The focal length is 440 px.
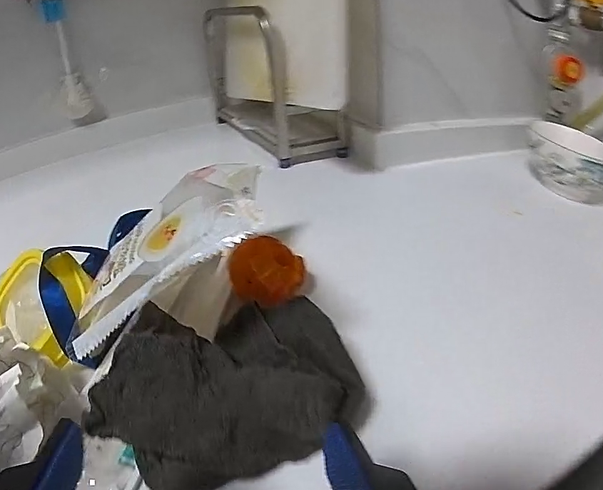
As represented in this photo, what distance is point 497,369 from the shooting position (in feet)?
0.738

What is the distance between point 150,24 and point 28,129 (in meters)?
0.220

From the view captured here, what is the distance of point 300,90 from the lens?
0.397 meters

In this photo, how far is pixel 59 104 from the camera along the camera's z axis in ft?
1.679

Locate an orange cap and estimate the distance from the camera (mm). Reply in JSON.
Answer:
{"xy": [267, 269], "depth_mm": 254}

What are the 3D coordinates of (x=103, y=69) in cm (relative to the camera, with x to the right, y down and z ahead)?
(-24.9, -25.0, 52.2)

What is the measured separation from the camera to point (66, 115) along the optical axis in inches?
20.39

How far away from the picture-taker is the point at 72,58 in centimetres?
49.3

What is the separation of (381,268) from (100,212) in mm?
263

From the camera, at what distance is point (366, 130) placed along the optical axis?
44.6 cm

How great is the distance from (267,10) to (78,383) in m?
0.388

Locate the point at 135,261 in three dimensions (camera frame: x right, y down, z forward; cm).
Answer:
(-7.3, 0.6, 18.4)

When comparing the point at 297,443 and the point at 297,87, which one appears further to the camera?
the point at 297,87

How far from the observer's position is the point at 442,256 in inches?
12.53

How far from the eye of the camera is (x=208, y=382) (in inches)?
6.65

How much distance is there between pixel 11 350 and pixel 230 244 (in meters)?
0.118

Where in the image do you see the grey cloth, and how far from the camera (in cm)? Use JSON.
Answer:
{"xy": [223, 404], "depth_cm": 16.3}

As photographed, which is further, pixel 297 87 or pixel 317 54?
pixel 297 87

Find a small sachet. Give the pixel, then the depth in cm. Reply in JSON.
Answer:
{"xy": [109, 482], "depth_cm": 16.0}

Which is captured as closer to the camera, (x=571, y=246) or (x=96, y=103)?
(x=571, y=246)
